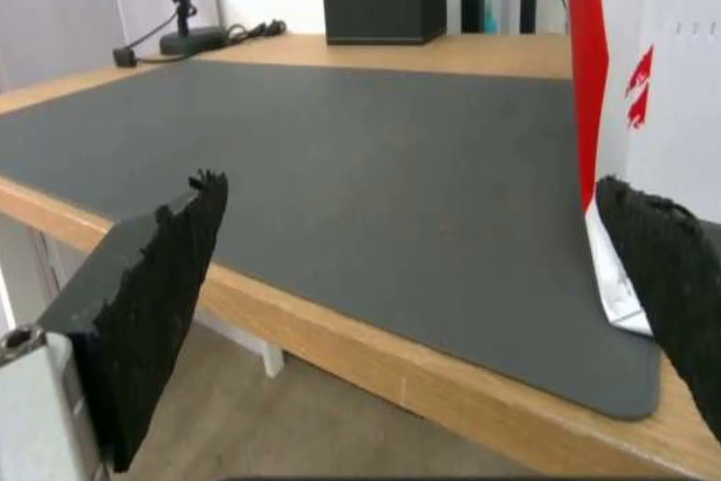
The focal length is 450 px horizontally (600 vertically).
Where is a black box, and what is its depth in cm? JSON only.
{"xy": [385, 5], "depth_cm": 78.1}
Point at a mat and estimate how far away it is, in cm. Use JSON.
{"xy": [346, 171], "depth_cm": 39.5}
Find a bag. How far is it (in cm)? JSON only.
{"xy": [709, 62], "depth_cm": 17.0}
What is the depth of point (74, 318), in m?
0.077
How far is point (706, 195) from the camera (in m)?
0.180
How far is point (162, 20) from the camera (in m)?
1.232
